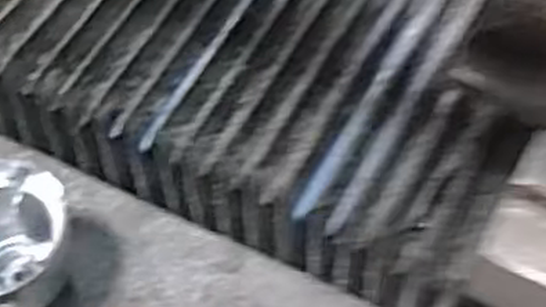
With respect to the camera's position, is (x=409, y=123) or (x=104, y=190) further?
(x=104, y=190)

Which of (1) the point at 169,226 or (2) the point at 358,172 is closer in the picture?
(2) the point at 358,172

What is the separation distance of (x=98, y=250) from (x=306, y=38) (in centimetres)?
20.1

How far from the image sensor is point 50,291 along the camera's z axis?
1.862 feet

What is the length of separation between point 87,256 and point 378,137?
0.211 meters

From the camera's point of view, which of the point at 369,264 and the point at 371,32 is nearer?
the point at 369,264

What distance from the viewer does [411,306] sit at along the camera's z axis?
0.573 metres

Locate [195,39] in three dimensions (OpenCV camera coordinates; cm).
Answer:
(-5.2, -7.7, 60.6)

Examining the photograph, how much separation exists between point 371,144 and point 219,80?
0.353ft

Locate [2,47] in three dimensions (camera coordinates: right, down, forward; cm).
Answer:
(-18.1, -7.1, 59.6)

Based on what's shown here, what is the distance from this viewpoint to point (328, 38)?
60.6cm

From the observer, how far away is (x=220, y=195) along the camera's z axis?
0.577 meters

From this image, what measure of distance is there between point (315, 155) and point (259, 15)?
11.8 centimetres

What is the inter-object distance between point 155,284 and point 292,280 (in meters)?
0.091

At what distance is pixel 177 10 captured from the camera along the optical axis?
2.024ft

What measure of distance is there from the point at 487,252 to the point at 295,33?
0.774 ft

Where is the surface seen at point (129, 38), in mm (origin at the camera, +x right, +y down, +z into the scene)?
(-97, -78, 606)

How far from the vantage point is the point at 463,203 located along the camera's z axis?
52.9cm

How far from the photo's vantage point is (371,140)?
22.20 inches

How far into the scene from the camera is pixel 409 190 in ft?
1.795

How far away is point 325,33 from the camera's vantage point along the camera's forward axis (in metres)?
0.607
